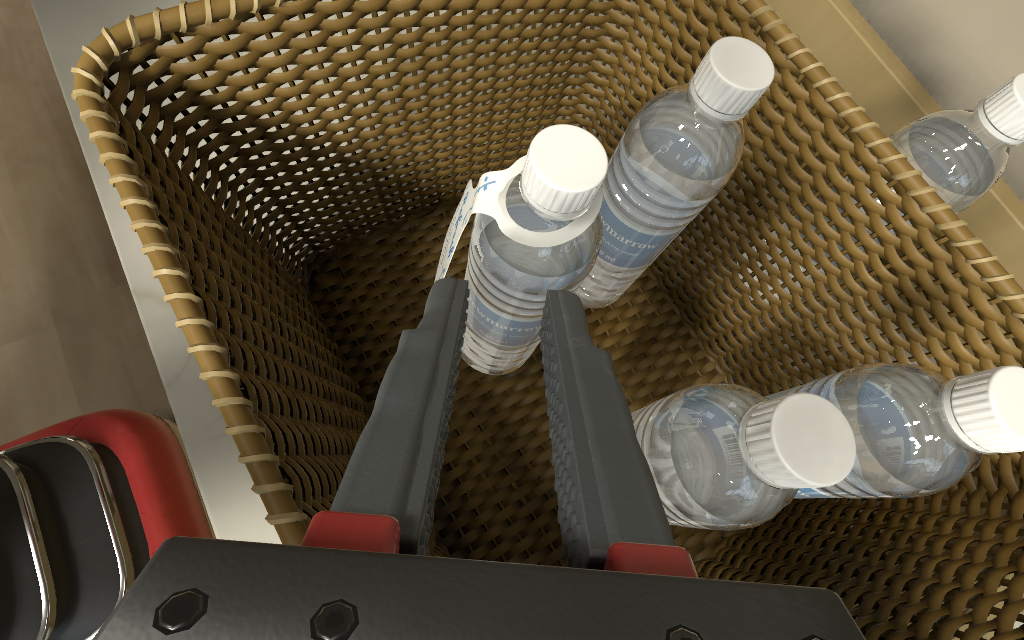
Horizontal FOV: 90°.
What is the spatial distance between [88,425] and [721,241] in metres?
1.123

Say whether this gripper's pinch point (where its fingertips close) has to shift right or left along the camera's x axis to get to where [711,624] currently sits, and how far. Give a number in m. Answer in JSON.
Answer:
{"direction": "right", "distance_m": 0.024}

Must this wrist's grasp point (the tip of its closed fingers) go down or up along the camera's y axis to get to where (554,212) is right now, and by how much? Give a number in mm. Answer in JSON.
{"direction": "up", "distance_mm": 39}

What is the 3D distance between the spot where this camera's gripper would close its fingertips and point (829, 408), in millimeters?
118

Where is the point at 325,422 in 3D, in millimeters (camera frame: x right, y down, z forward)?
(-98, 54, 268)

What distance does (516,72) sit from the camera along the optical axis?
377 mm

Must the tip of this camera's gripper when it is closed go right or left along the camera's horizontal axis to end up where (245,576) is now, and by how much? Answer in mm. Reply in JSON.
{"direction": "left", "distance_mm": 27}

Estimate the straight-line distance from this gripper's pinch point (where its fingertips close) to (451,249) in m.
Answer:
0.098

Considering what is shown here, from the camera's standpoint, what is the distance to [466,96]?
365 mm

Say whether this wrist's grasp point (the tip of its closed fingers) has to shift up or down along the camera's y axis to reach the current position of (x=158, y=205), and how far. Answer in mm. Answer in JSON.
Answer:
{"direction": "up", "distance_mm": 45}

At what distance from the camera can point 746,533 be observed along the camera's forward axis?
0.385 metres

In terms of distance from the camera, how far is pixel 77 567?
0.814 meters

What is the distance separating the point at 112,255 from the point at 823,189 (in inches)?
60.80

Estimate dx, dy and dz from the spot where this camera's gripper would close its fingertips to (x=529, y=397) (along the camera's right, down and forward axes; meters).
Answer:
(0.016, 0.065, 0.234)

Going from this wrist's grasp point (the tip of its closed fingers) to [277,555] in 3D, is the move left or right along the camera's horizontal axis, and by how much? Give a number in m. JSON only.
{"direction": "left", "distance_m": 0.024}

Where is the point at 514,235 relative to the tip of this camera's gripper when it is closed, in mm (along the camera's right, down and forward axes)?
(3, -32, 49)

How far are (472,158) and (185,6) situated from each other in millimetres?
223

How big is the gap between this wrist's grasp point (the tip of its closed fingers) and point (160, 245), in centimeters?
13.7

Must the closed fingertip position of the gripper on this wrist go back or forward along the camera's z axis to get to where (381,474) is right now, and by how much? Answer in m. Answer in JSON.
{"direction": "back", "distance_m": 0.085}

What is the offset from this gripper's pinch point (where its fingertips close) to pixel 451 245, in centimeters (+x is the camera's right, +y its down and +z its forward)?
(-2.9, -3.4, 9.2)
